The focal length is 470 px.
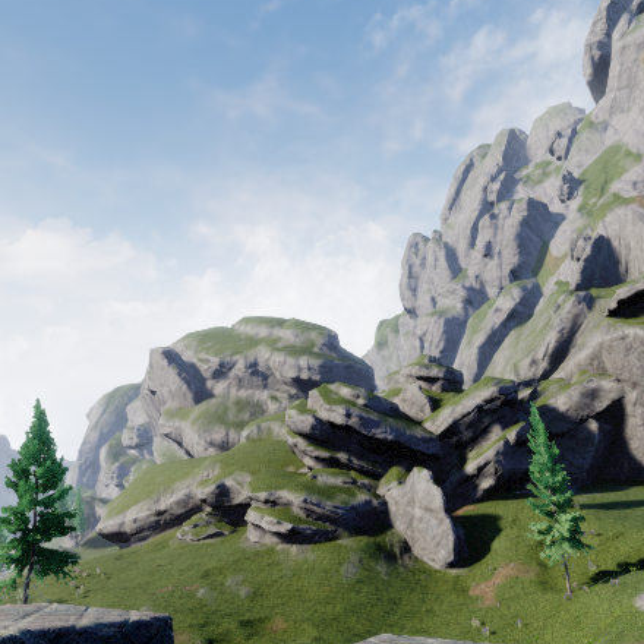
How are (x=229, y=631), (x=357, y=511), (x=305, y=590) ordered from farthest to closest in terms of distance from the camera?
(x=357, y=511), (x=305, y=590), (x=229, y=631)

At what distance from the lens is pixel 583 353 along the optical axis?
62149 mm

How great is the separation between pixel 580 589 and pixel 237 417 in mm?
55197

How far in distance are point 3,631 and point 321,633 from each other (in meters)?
39.1

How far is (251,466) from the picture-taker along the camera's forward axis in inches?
2381

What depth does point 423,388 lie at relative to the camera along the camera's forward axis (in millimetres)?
66015

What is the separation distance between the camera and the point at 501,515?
4975 centimetres

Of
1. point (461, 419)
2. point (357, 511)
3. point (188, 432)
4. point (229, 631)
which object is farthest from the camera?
point (188, 432)

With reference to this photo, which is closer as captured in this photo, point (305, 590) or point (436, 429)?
point (305, 590)

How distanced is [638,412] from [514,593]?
1178 inches

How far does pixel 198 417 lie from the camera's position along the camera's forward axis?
8073 cm

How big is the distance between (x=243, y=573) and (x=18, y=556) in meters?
20.7

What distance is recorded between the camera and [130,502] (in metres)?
62.9

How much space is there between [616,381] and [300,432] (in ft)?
129

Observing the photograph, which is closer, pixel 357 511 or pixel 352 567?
pixel 352 567

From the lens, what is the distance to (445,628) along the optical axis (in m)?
36.7

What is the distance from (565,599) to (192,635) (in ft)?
87.9

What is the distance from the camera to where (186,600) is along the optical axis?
39.3m

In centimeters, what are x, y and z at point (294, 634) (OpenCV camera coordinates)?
(-195, 2264, 3562)

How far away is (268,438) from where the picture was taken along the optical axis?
228 feet

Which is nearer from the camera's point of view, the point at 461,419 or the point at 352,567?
the point at 352,567

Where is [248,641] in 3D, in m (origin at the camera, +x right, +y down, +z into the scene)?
(-5.20, 22.47, 34.62)

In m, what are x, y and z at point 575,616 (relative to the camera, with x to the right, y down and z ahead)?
(17.10, 19.73, 32.58)
